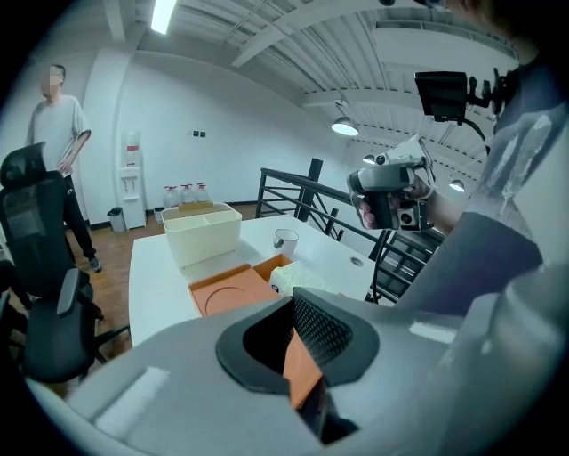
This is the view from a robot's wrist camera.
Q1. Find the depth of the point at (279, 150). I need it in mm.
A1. Roughly 2940 millimeters

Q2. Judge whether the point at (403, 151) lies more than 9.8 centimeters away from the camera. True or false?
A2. True

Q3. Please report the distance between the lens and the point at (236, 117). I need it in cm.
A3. Roughly 201.4 centimeters

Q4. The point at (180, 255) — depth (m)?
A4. Roughly 0.296 meters

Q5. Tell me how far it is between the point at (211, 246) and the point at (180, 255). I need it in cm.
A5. Roughly 9.0 centimeters

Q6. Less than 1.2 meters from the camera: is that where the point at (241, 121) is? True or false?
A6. False

